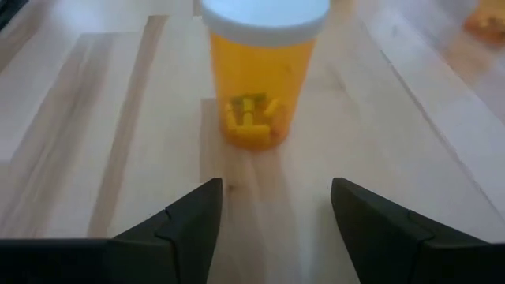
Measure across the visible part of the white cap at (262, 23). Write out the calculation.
Physical size ≈ 3.7 cm
Opposite edges: (205, 23), (323, 23)
Size in the image = 323 - 205 = 118 px
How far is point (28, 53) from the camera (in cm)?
16.5
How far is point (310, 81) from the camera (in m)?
0.163
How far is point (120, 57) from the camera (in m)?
0.167
